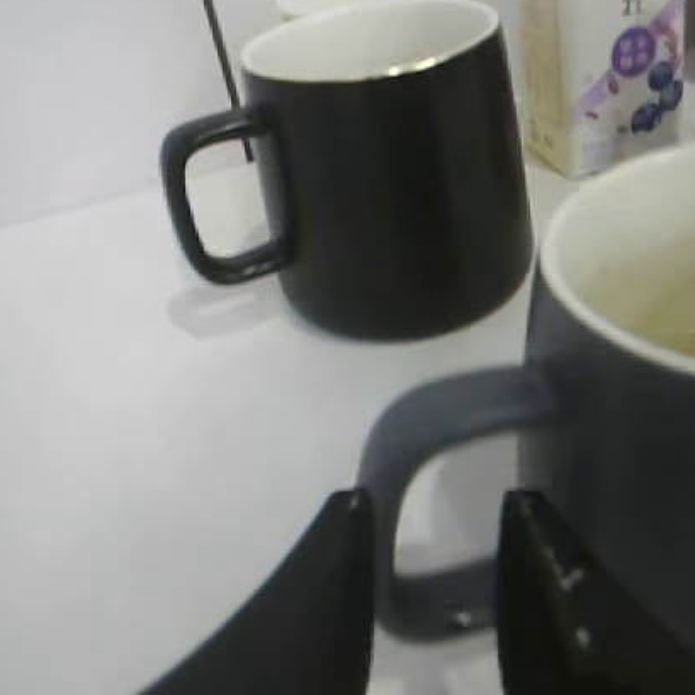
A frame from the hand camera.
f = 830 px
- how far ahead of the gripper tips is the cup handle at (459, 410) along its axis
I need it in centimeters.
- 1.7 cm
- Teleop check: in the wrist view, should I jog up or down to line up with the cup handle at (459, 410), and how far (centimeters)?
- up by 1.3 cm
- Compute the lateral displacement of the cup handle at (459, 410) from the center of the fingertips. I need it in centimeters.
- right by 0.4 cm
